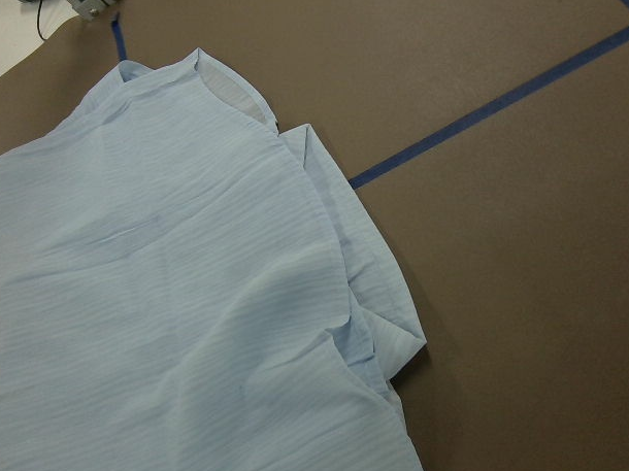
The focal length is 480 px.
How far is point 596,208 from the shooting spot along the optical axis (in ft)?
0.939

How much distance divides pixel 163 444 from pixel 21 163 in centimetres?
37.4

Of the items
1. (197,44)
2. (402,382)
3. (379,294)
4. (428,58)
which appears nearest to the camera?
(402,382)

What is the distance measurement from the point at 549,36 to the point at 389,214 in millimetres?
170

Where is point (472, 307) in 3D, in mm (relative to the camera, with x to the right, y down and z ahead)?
(98, 45, 295)

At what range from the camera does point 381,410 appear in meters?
0.295

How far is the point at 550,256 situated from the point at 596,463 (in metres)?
0.114

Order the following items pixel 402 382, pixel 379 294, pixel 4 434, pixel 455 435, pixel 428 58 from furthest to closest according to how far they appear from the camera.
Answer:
pixel 4 434 → pixel 428 58 → pixel 379 294 → pixel 402 382 → pixel 455 435

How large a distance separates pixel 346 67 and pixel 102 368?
0.318 meters

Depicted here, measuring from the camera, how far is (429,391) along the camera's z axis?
28.9 centimetres

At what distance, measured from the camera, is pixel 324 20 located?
1.401 ft

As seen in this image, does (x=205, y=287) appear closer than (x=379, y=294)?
No

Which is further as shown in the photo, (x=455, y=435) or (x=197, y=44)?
(x=197, y=44)

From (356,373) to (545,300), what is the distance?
4.87 inches

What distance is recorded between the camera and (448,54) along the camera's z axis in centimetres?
36.5

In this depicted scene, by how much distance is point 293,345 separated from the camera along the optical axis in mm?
332

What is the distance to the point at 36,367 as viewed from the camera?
412 millimetres

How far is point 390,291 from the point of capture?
317 millimetres

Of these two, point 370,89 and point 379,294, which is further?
point 370,89

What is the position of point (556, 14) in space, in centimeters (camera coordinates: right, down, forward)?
(17.3, -15.8, 34.0)

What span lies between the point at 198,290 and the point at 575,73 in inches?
12.34

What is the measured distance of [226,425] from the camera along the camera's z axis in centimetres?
33.0

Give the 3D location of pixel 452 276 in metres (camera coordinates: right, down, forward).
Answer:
(0.089, 0.027, 0.306)
